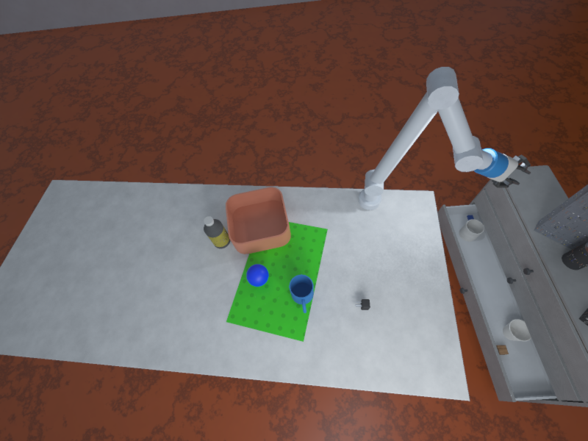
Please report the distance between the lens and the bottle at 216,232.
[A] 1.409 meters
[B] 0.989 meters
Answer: B
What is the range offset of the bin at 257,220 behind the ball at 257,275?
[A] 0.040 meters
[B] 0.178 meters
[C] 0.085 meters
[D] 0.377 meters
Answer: B
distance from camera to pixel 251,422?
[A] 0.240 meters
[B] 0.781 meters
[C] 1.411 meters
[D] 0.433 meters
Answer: C
